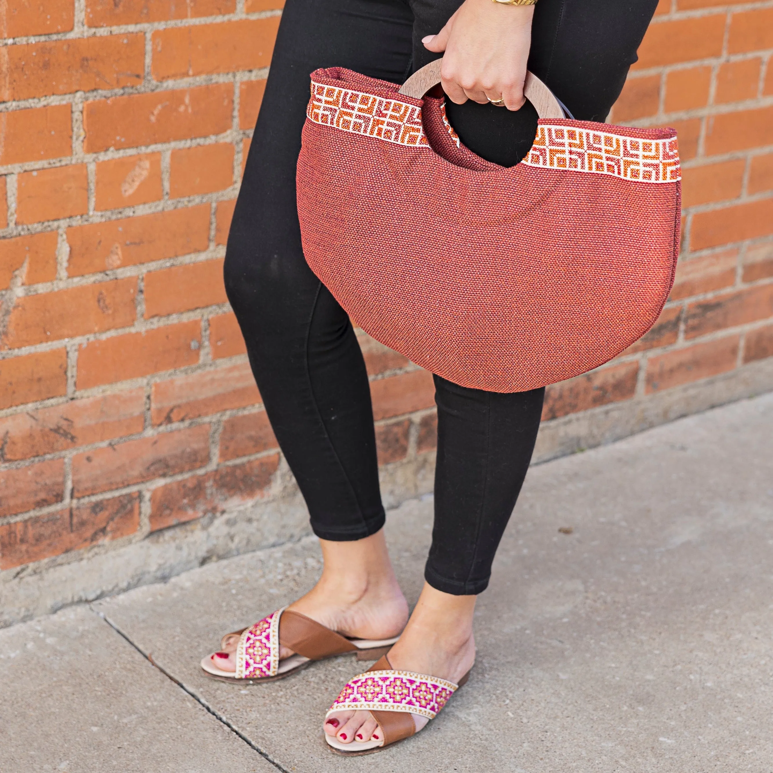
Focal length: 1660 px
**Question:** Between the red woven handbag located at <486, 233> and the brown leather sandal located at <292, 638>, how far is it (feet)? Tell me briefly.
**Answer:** Looks like 1.9ft.

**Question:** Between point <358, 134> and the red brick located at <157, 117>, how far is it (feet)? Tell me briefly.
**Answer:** Looks like 1.4ft.

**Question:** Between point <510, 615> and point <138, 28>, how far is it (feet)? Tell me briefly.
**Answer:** Looks like 2.8ft.

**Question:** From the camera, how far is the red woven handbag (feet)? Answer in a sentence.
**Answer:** I'd estimate 5.3ft.

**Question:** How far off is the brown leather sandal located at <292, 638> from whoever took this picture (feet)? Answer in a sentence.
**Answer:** It's about 6.4ft away.

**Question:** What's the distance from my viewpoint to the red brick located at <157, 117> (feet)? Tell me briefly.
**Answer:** Around 6.6ft.

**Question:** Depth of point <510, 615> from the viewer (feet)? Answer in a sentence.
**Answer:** The camera is 6.9ft from point <510, 615>.

